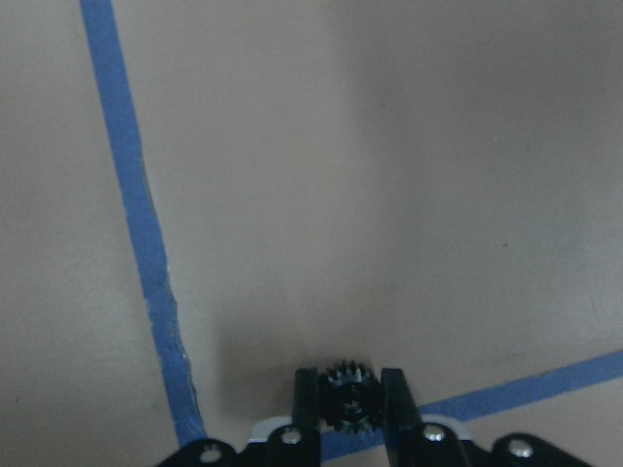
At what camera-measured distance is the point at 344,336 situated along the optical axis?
159mm

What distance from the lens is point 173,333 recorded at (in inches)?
6.01

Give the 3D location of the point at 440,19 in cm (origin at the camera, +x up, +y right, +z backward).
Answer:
(7.8, 4.6, -16.3)

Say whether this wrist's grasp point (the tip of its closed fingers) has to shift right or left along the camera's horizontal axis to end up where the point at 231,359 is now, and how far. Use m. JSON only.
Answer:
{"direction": "left", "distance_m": 0.041}

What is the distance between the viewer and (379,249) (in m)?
0.161

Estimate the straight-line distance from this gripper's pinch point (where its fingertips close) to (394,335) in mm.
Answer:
27

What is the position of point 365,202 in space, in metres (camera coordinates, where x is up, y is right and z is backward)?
(0.012, 0.018, -0.160)

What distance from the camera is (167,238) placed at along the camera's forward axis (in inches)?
6.00

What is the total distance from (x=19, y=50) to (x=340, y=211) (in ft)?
0.388

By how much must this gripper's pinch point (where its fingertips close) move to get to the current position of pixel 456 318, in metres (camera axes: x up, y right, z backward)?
(0.027, 0.039, -0.004)

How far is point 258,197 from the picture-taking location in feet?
0.511

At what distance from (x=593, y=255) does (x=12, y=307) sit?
206 mm

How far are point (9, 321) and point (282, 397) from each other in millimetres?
94

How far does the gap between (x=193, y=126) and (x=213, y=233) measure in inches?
1.44

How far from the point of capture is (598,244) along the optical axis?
0.170 m

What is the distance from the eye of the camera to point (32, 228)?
0.147 meters

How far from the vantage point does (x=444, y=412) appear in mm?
164

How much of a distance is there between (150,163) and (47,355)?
72 millimetres

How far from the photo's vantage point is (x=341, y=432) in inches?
4.53

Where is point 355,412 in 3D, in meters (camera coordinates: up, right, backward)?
(-0.057, 0.014, -0.146)

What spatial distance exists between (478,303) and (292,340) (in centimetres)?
6.9
